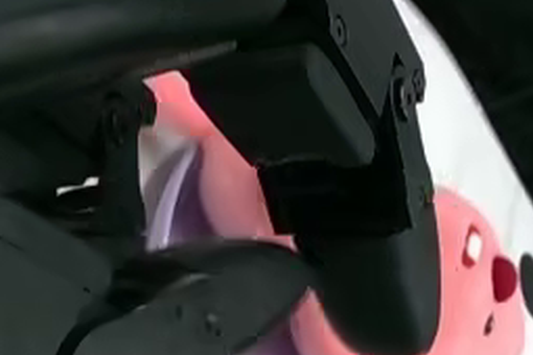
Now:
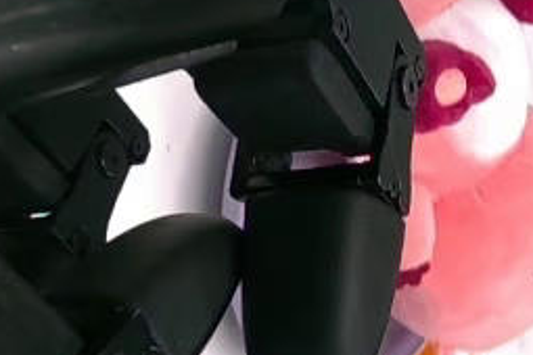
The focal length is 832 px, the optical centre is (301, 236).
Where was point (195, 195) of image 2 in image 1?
out of view
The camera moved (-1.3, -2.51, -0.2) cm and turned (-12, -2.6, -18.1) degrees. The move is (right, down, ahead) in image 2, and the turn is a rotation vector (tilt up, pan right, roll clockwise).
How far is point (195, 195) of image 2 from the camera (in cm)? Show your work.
Match in image 1: out of view, so can't triangulate
Depth ≈ 32.8 cm
